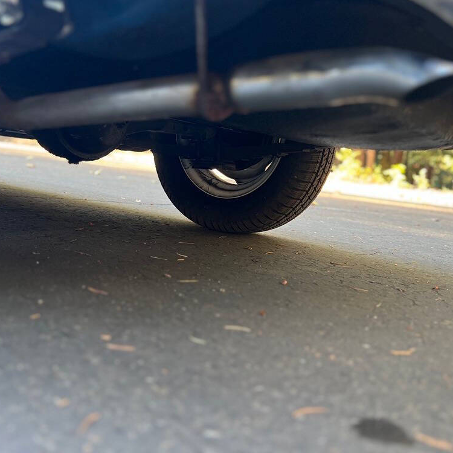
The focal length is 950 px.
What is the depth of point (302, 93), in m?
1.854
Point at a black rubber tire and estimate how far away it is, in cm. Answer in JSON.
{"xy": [253, 205], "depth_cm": 294.1}
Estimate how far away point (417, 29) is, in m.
2.026
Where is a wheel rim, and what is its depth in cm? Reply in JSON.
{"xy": [231, 177], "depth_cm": 309.2}
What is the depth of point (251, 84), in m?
1.875
